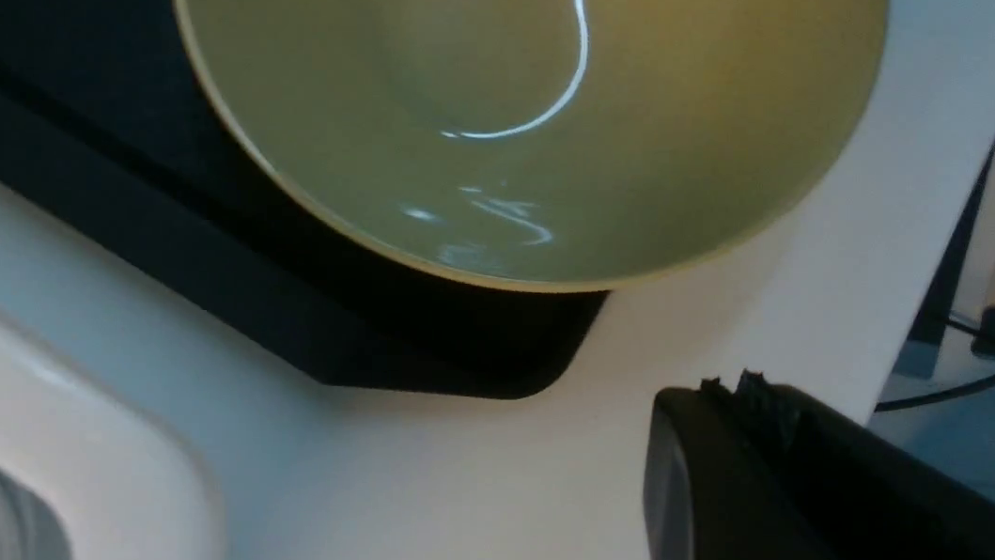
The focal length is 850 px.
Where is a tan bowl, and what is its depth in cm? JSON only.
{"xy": [541, 78], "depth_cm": 32.4}
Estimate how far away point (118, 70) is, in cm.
31.4
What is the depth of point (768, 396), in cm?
11.0
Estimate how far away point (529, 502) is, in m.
0.294
